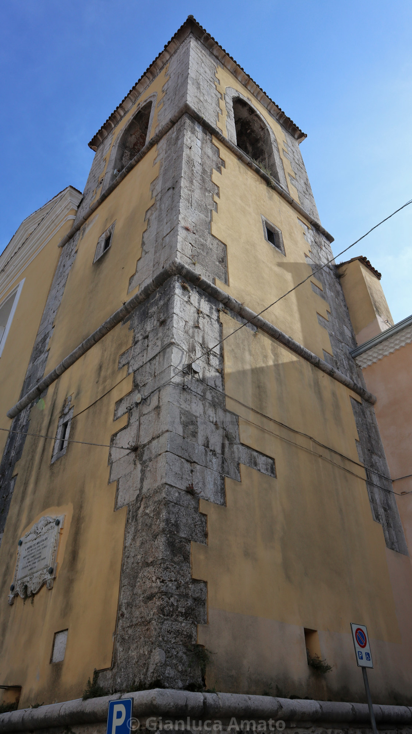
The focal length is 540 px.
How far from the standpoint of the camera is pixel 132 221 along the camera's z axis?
7449 millimetres

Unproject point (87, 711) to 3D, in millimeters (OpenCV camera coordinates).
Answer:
(-791, 2297, 3586)

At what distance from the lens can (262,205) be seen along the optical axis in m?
8.27

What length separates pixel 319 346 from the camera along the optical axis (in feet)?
24.1

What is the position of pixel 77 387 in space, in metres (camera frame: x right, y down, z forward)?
(-1.50, 0.24, 6.30)

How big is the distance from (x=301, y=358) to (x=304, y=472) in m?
1.65

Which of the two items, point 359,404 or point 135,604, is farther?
point 359,404

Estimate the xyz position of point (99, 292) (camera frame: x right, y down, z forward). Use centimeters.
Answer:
(-143, -101, 724)

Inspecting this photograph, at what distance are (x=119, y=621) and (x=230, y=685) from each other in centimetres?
89

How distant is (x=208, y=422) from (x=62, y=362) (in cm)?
288

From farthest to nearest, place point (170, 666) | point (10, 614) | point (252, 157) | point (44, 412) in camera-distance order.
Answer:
point (252, 157), point (44, 412), point (10, 614), point (170, 666)

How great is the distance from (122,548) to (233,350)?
7.68 ft

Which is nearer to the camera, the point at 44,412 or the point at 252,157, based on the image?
the point at 44,412

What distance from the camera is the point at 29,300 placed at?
10406mm

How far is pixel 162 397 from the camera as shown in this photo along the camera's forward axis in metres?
4.61

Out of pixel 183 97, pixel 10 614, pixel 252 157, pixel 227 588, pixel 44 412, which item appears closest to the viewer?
pixel 227 588

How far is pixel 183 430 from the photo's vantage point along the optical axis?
14.7ft

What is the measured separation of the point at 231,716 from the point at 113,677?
2.71 feet

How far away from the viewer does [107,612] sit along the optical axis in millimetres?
4000

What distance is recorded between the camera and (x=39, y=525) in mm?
5523

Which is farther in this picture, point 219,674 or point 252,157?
point 252,157

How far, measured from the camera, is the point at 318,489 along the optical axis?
565 cm

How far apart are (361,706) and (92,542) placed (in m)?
2.65
